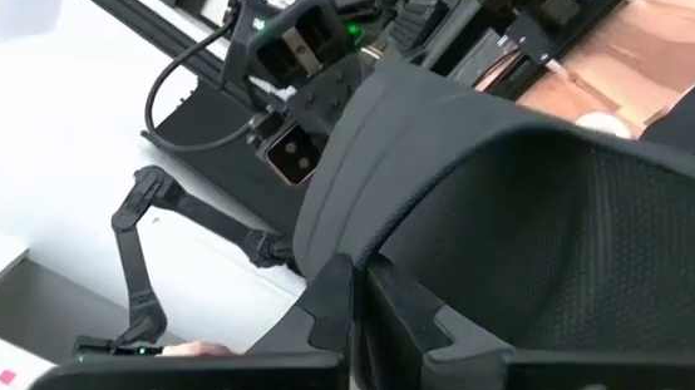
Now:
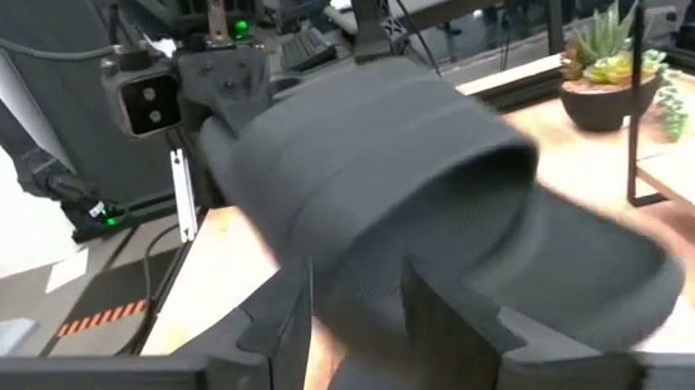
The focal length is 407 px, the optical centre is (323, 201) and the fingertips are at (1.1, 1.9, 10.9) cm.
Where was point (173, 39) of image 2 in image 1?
[291, 86]
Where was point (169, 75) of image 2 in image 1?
[298, 125]
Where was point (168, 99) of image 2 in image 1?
[307, 145]
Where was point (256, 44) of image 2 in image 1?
[364, 46]
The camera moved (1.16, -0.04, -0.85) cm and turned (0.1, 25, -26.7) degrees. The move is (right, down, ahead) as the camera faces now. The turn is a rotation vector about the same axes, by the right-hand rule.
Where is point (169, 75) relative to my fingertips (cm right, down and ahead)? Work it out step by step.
In image 1: (298, 125)
Lens distortion: too large to triangulate
Depth: about 26.8 cm
Right of the camera = (x - centre x) * depth / focal length = (169 - 323) * 26.8 / 407 = -10.1 cm
Down from the camera = (y - centre y) * depth / focal length = (75 - 201) * 26.8 / 407 = -8.3 cm
Offset = (right, down, depth) - fingertips = (-10.1, -8.3, 26.8) - (1.1, 1.9, 10.9) = (-11.2, -10.2, 15.9) cm
Would the fingertips close on that exact spot? no
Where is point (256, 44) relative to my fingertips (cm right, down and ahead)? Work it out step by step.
In image 1: (364, 46)
Lens distortion: small
Corrected for the turn = (364, 46) rotated by (-0.1, -25, 26.7) degrees = (257, 39)
Shift in y = 39 - 44 = -5 px, too small to triangulate
Depth: about 25.6 cm
Right of the camera = (x - centre x) * depth / focal length = (256 - 323) * 25.6 / 407 = -4.2 cm
Down from the camera = (y - centre y) * depth / focal length = (44 - 201) * 25.6 / 407 = -9.9 cm
Offset = (right, down, depth) - fingertips = (-4.2, -9.9, 25.6) - (1.1, 1.9, 10.9) = (-5.3, -11.8, 14.7) cm
Would the fingertips close on that exact spot? no
